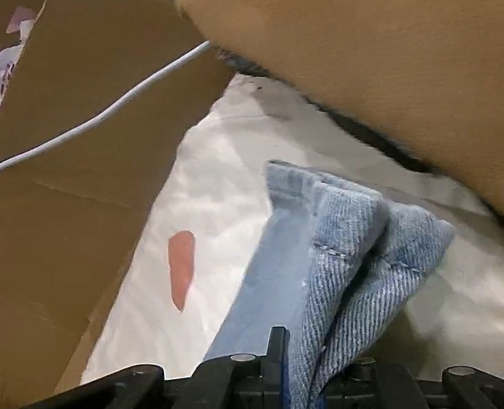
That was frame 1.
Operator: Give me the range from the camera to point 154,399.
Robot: Around 0.081 meters.
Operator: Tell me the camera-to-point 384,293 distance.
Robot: Around 0.113 meters.
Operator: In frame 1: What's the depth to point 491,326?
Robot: Around 0.178 meters.
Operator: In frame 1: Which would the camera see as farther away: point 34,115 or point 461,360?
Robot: Point 34,115.
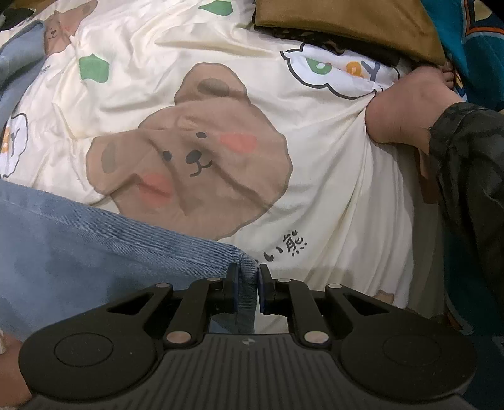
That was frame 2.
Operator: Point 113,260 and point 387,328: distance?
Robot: Around 0.159 meters.
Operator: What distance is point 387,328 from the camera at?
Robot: Around 0.054 meters.
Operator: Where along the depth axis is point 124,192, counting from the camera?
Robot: Around 0.170 meters.
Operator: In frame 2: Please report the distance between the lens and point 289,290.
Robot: Around 0.086 meters.
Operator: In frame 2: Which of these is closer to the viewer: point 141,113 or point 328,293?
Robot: Point 328,293.
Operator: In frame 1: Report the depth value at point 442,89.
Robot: Around 0.164 meters.
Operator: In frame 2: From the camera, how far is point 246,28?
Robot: Around 0.173 meters.
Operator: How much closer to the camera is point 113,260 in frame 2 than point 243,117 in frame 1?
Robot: 0.257 meters.
